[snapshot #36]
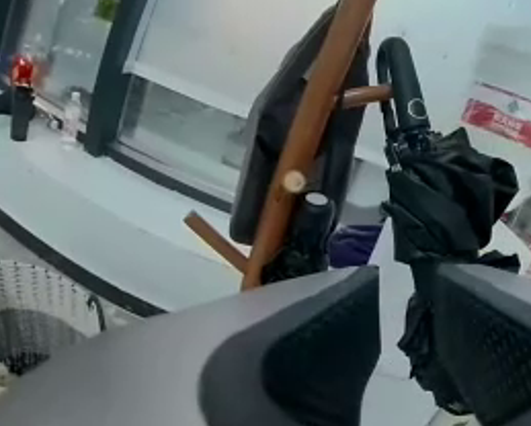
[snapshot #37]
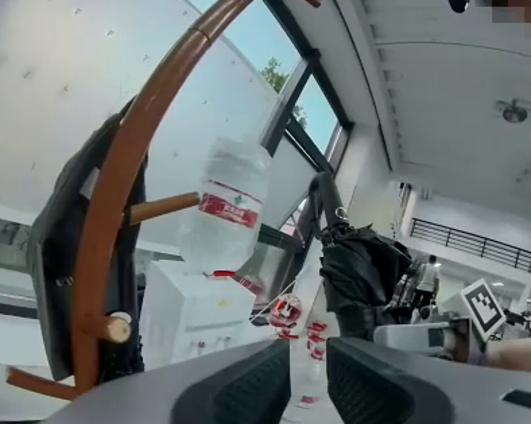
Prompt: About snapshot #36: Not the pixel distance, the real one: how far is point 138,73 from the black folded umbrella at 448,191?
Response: The distance is about 135.3 centimeters.

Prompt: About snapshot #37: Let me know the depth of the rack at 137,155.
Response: Depth: 18.2 centimeters.

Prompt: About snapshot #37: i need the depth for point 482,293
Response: About 14.6 centimeters from the camera.

